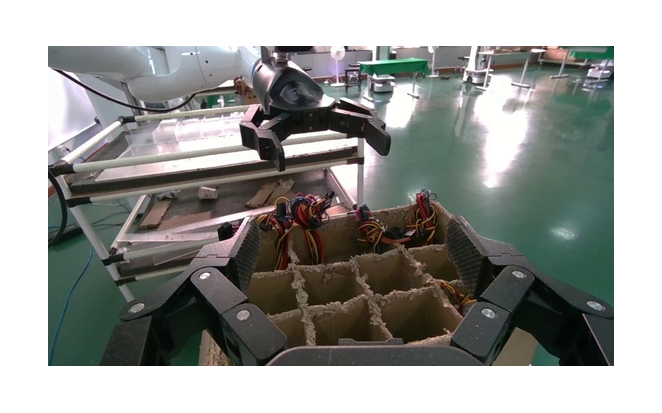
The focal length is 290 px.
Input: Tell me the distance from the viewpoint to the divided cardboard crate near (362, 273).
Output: ~46.4cm
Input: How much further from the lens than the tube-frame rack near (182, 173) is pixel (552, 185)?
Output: ~137.5cm
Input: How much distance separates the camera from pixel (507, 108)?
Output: ~421.0cm
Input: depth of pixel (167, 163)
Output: ~109.1cm
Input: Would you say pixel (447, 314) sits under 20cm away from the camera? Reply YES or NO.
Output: NO
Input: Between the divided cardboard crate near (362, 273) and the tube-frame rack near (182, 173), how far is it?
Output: ~83.1cm
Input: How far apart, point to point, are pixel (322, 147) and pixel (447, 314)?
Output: ~90.6cm
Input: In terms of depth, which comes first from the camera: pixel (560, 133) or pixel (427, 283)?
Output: Pixel (427, 283)
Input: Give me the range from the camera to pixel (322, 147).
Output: ~117.3cm
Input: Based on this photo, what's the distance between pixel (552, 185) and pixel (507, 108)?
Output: ~233.1cm
